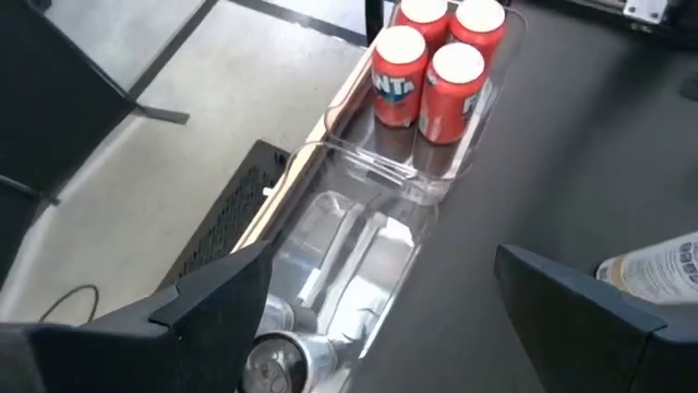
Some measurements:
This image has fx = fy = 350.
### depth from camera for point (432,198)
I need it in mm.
~460mm

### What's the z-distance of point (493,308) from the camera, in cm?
~41cm

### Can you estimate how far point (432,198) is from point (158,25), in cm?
~198cm

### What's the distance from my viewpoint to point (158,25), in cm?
~182cm

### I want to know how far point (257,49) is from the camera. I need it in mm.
~1702mm

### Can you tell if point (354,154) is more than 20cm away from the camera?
yep

